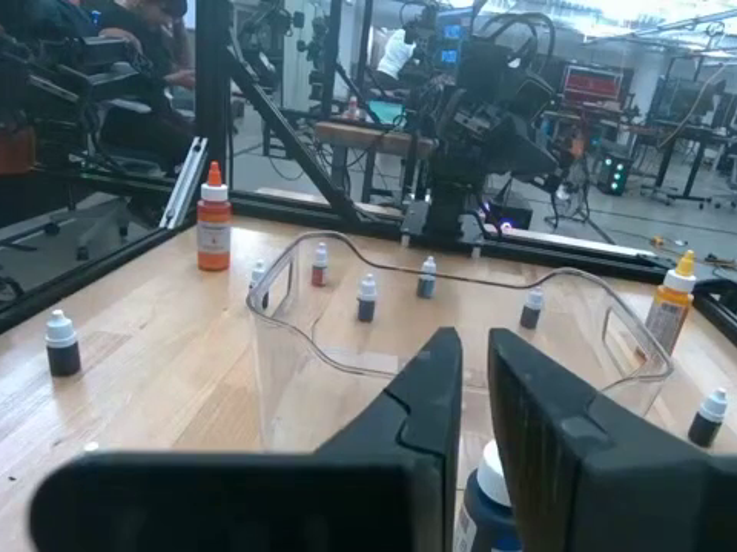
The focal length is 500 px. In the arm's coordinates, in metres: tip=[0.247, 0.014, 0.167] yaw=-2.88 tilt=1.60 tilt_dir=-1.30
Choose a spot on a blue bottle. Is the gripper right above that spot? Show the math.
Blue bottle: pixel (487, 494)
Spot straight below the gripper: below the picture
Gap right in the picture ≈ 0.034 m
Gap up in the picture ≈ 0.072 m
Picture right, in the arm's axes = (cos(yaw), sin(yaw)) = (cos(-2.88), sin(-2.88)) = (-0.966, -0.259)
Picture up, in the arm's axes = (-sin(yaw), cos(yaw)) = (0.259, -0.966)
Move = gap right * picture right + gap up * picture up = 0.034 * (-0.966, -0.259) + 0.072 * (0.259, -0.966) = (-0.014, -0.078) m
Target = tip + move = (0.247, 0.014) + (-0.014, -0.078) = (0.233, -0.064) m
Length of the move = sqrt((-0.014)^2 + (-0.078)^2) = 0.079 m
Lined up (within 0.02 m)? 0.079 >= 0.02, so no
